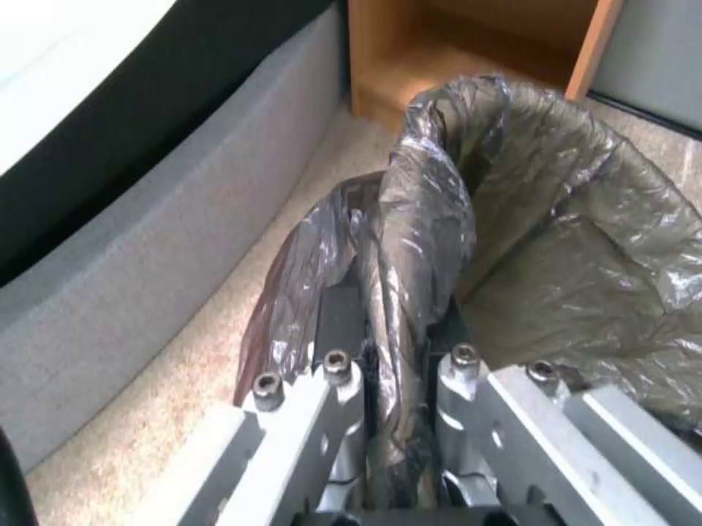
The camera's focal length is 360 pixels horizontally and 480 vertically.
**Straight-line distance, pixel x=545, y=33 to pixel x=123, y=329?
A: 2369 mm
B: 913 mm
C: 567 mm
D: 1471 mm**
B

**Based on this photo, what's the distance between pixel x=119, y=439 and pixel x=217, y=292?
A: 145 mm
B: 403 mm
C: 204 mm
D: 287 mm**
C

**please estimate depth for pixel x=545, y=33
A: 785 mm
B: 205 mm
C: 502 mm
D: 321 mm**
A

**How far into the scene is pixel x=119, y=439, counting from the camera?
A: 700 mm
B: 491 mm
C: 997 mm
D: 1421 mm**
B

